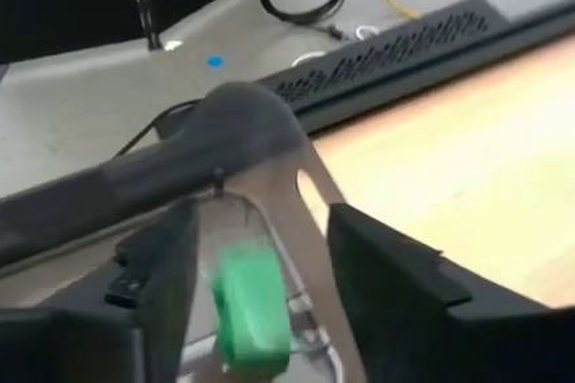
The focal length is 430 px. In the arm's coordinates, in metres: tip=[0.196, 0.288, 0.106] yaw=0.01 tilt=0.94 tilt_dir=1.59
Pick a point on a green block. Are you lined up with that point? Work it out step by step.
Green block: pixel (247, 303)
Where the gripper would land if it went straight down: (261, 276)
Offset right in the picture ~ -0.005 m
Offset up in the picture ~ -0.009 m
Picture right, in the arm's axes = (cos(yaw), sin(yaw)) = (cos(0.01), sin(0.01)) = (1.000, 0.010)
Picture up, in the arm's axes = (-sin(yaw), cos(yaw)) = (-0.010, 1.000)
Move = offset right * picture right + offset up * picture up = -0.005 * (1.000, 0.010) + (-0.009) * (-0.010, 1.000) = (-0.005, -0.009) m
Target = tip + move = (0.196, 0.288) + (-0.005, -0.009) = (0.191, 0.279) m
Distance to move = sqrt((-0.005)**2 + (-0.009)**2) = 0.010 m
Lined up (within 0.02 m)? 0.010 < 0.02, so yes
